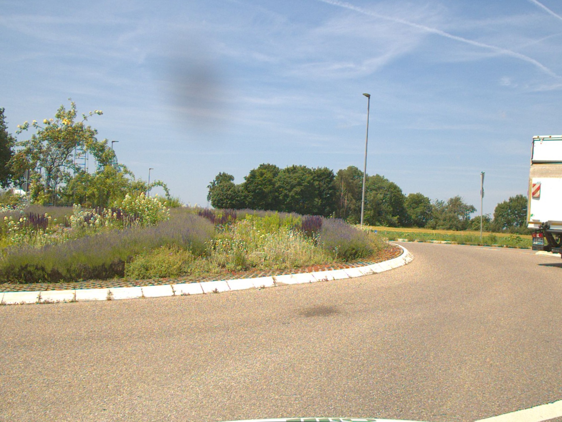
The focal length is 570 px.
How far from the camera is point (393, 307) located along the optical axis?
350 inches

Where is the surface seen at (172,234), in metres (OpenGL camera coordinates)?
(-2.27, -0.47, -11.97)

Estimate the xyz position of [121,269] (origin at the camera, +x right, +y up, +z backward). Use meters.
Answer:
(-2.90, -1.01, -10.44)

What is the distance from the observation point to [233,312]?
324 inches

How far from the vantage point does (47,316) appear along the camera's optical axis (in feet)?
25.6

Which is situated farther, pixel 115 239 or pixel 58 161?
pixel 58 161

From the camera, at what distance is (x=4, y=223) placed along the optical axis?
43.4ft

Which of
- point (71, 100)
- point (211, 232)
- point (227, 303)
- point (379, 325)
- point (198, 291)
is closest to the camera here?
point (379, 325)

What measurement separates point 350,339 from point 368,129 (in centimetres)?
2811

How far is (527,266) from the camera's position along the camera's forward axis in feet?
51.4

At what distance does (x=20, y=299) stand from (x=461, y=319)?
6.54m

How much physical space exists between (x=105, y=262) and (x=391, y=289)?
522cm

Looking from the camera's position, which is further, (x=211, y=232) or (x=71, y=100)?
(x=71, y=100)

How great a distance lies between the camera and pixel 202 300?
9.11m

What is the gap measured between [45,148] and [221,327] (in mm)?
14953

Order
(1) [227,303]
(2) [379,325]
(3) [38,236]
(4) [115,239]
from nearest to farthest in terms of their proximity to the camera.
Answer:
1. (2) [379,325]
2. (1) [227,303]
3. (4) [115,239]
4. (3) [38,236]

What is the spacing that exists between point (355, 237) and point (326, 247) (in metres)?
1.15

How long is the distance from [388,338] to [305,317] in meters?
1.59

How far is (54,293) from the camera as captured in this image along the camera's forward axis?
354 inches

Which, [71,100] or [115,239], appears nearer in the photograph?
[115,239]

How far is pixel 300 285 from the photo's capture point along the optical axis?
1065 centimetres

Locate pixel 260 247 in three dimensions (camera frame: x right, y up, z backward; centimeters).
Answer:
(-50, -83, -1348)

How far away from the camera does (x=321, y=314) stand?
824cm
